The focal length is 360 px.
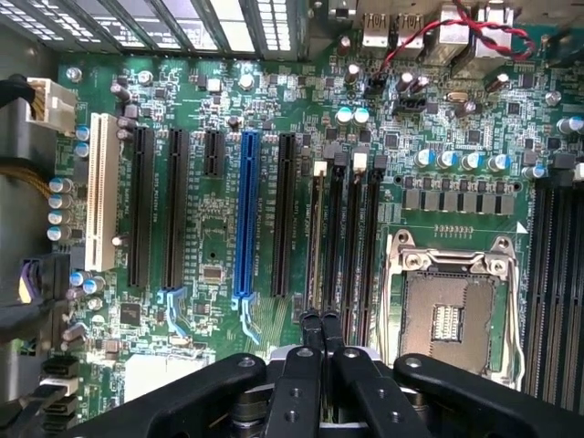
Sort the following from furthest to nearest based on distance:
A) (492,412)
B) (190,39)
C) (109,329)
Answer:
(109,329)
(190,39)
(492,412)

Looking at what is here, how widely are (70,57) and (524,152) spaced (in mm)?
262

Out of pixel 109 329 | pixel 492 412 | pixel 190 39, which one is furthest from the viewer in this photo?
pixel 109 329

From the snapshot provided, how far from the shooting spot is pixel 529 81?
0.196 m

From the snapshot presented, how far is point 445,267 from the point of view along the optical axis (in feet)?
0.653

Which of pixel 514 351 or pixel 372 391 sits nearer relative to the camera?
pixel 372 391

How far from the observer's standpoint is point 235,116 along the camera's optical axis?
0.203m

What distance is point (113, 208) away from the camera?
0.201 m

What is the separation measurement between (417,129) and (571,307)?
0.423ft

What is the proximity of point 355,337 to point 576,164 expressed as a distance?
152 mm

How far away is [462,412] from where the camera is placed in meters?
0.089

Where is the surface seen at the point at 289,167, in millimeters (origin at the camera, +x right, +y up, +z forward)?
(-1, 30, 192)

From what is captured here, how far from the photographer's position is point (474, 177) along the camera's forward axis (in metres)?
0.199

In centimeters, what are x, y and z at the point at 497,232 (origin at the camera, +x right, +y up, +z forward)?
(11.5, -0.5, 19.9)

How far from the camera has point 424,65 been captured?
0.197 m

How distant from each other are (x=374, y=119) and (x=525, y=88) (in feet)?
0.278

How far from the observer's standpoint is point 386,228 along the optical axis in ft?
0.660

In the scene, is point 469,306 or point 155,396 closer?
point 155,396

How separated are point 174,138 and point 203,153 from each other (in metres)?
0.018

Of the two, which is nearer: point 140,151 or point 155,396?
point 155,396

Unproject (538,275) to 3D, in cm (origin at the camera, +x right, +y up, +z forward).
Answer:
(13.5, -2.8, 19.4)

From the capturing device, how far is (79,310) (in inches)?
8.25

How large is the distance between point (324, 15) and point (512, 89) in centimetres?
11.1
